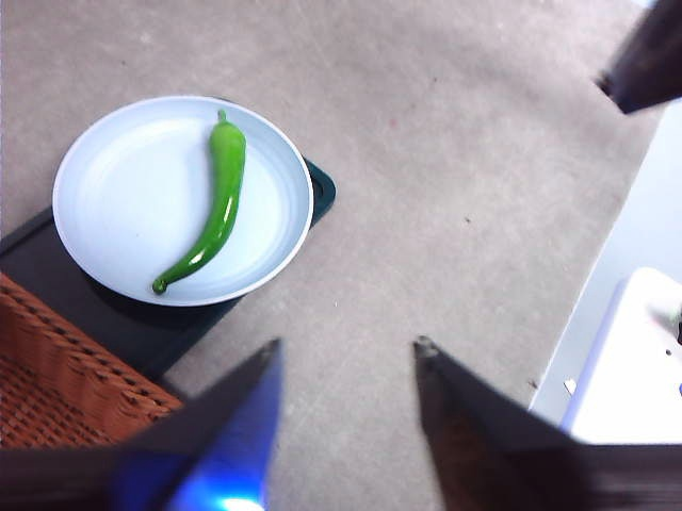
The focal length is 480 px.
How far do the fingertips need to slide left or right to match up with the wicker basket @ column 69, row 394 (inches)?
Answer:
left by 7.2 in
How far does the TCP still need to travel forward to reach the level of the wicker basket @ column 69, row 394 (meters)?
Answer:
about 0.152 m
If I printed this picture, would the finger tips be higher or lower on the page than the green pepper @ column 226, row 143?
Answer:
lower
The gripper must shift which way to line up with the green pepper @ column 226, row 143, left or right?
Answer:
left
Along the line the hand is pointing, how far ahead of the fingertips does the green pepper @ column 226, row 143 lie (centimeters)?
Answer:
about 31.6 cm
